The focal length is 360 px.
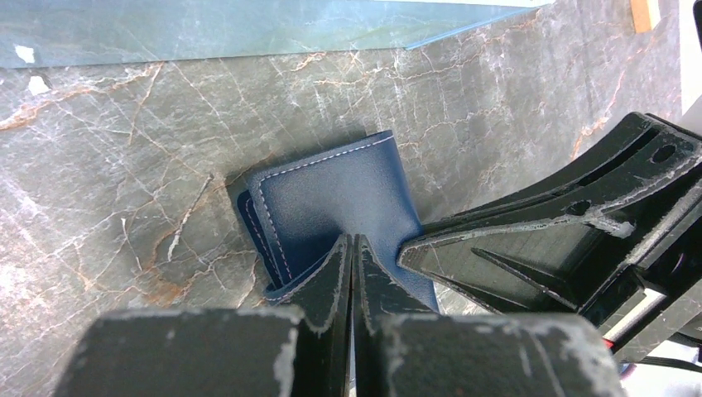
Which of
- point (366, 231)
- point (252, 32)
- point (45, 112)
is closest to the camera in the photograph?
point (45, 112)

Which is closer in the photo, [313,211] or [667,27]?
[313,211]

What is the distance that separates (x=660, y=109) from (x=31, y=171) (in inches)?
22.39

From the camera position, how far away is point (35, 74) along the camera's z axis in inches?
4.21

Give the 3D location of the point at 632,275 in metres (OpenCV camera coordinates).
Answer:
(0.105, 0.029, 0.135)

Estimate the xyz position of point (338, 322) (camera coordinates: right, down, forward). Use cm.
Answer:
(-0.3, 2.4, 7.0)

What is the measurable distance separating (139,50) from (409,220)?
5.00 inches

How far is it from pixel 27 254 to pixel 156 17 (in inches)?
3.43

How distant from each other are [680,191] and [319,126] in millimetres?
139

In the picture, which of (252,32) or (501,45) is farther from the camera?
(501,45)

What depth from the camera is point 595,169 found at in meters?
0.15

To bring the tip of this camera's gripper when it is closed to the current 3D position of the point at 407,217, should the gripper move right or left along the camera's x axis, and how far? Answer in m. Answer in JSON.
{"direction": "right", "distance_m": 0.026}

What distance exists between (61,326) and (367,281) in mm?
101

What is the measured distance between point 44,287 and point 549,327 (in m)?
0.14

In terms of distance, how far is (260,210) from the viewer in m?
0.14

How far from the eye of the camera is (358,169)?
0.15 meters

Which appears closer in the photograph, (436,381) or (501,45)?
(436,381)

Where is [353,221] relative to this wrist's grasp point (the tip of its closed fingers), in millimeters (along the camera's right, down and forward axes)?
(0, -9, 6)

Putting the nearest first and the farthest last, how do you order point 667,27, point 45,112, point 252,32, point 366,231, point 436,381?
point 436,381
point 45,112
point 252,32
point 366,231
point 667,27

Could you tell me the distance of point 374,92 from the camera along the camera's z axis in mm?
180

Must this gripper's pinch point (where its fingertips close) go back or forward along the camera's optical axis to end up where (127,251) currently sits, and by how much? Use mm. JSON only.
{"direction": "back", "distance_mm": 26}

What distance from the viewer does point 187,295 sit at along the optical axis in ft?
0.44

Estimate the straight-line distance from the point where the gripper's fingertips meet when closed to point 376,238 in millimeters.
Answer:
18

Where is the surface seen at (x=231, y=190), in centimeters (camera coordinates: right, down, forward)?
(-5.0, -0.4, 14.2)

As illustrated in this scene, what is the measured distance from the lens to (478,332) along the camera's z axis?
0.107 feet

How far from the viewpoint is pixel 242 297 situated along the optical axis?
0.483 ft

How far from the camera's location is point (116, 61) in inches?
4.62
